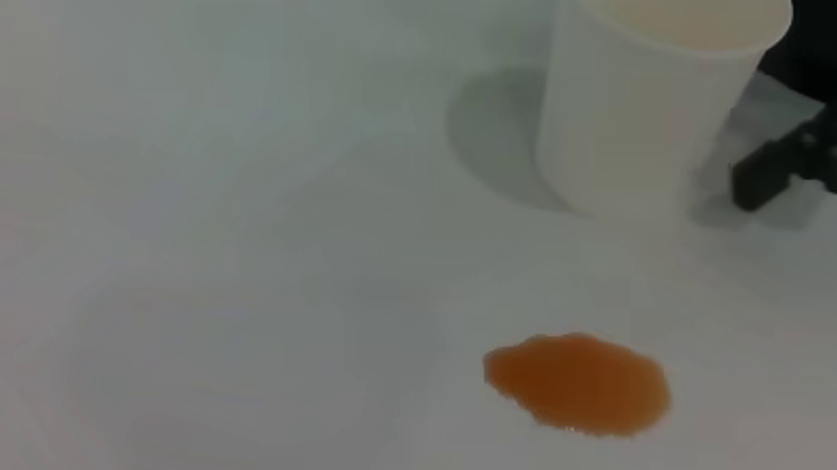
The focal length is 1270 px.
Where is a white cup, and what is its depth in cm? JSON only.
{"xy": [673, 11], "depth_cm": 41.9}
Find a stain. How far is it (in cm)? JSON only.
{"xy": [579, 383], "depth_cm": 36.7}
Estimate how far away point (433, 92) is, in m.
0.456
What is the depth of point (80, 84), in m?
0.432
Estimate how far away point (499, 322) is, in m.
0.380
